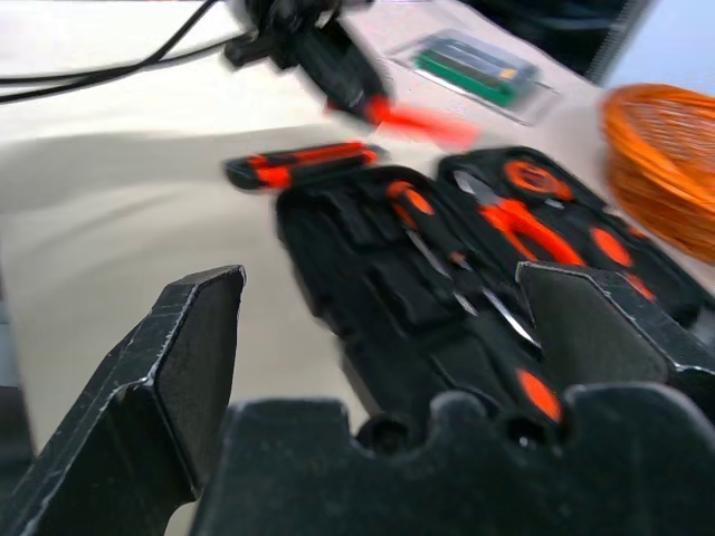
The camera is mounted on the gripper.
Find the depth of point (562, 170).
411 millimeters
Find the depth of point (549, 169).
409 millimeters
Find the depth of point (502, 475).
43 millimeters
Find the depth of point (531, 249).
334 millimeters
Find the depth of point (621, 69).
720 millimeters
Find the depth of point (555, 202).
377 millimeters
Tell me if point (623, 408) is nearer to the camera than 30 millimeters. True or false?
false
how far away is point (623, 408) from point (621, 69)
855 millimeters
